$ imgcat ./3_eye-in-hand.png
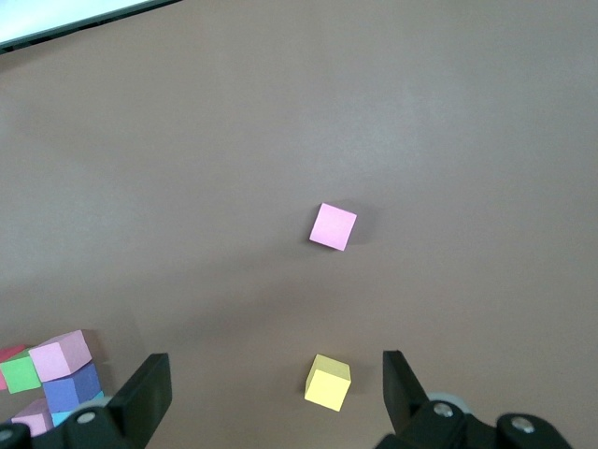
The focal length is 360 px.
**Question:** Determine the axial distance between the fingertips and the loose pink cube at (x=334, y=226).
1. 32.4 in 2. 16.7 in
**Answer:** 2. 16.7 in

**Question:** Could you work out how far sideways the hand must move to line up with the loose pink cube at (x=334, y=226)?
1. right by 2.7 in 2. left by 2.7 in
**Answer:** 1. right by 2.7 in

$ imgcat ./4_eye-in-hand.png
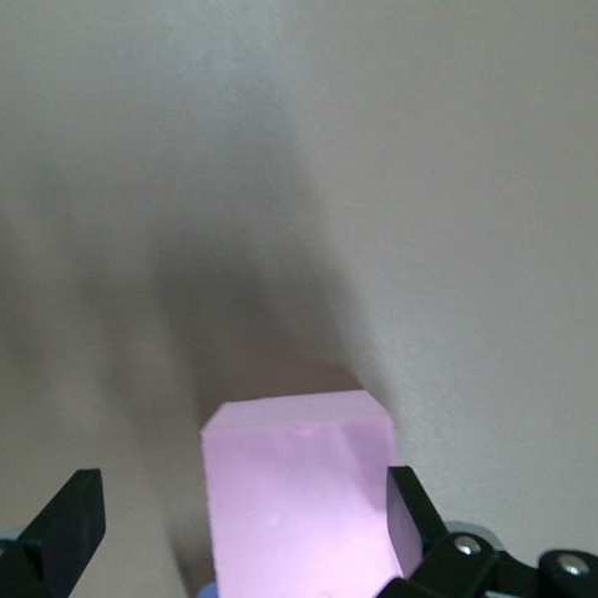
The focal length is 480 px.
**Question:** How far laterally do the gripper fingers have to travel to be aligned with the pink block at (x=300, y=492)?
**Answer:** Right by 0.7 in.

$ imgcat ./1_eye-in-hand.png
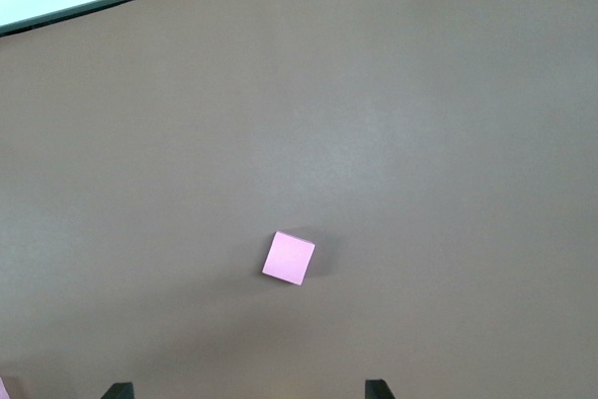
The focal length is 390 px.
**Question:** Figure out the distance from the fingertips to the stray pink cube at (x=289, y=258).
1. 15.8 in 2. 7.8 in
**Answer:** 1. 15.8 in

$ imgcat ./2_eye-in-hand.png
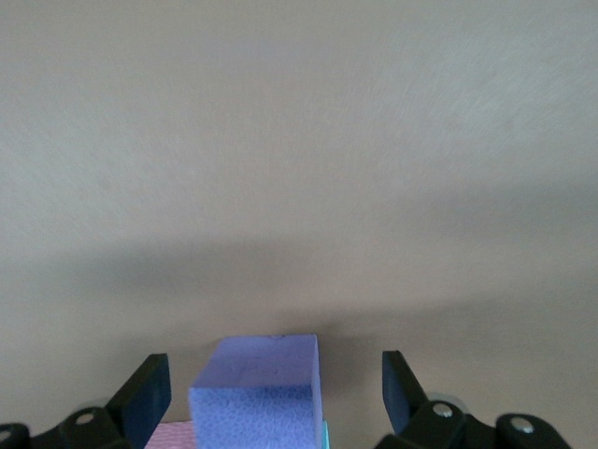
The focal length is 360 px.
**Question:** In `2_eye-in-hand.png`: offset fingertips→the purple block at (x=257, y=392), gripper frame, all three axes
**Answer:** Left by 0.3 in; down by 0.3 in; back by 0.6 in.

